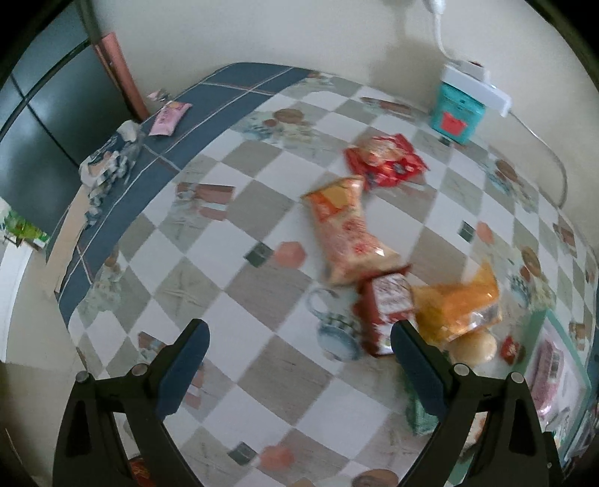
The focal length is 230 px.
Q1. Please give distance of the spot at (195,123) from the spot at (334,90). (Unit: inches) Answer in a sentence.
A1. Going straight from the spot at (195,123) to the spot at (334,90) covers 10 in.

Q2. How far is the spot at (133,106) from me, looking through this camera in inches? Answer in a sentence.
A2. In camera coordinates, the spot at (133,106) has a depth of 34 in.

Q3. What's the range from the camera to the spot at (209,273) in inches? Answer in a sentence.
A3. The range from the camera to the spot at (209,273) is 9 in.

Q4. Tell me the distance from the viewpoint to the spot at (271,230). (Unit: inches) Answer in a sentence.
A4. The spot at (271,230) lies at roughly 9 in from the camera.

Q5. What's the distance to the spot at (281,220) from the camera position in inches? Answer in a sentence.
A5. The distance between the lens and the spot at (281,220) is 10 in.

